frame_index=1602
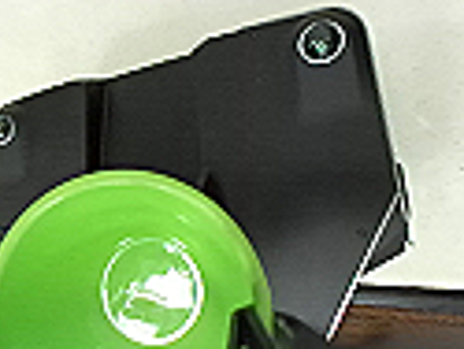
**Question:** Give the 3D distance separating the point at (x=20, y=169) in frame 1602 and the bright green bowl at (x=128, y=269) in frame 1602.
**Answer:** 49.1 centimeters

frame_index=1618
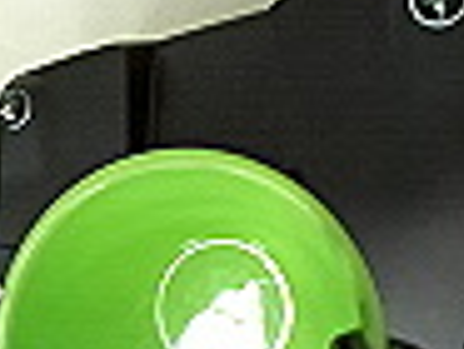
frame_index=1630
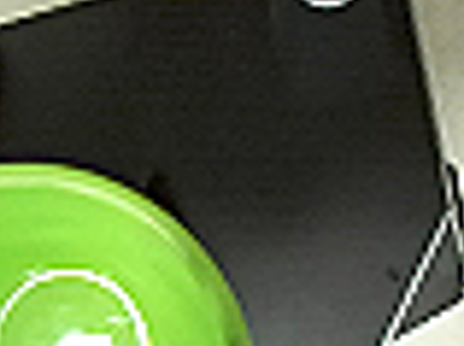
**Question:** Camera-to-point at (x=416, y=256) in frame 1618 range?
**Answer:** 37.4 centimeters

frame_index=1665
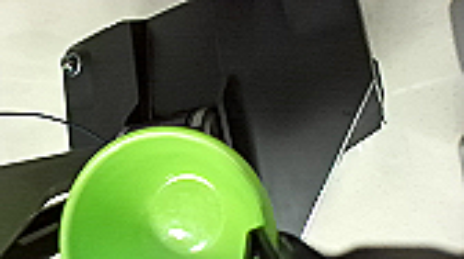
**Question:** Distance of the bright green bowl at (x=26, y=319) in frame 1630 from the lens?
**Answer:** 17.2 centimeters

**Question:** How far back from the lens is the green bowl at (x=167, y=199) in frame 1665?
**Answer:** 18.3 centimeters

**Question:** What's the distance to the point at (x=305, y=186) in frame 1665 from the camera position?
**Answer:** 37.7 centimeters

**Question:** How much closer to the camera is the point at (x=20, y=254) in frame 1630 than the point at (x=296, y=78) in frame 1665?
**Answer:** 22.3 centimeters

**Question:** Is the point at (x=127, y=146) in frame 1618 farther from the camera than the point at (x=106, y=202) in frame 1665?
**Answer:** yes

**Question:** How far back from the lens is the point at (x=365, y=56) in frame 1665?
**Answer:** 35.7 centimeters

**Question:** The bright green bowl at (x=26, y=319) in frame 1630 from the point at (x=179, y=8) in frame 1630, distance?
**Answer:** 33.2 centimeters

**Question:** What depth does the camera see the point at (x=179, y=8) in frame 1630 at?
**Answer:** 44.5 centimeters

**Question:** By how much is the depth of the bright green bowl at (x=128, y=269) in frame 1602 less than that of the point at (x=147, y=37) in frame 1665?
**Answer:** 38.5 centimeters

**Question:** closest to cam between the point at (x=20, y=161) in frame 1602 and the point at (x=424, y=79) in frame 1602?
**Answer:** the point at (x=20, y=161) in frame 1602

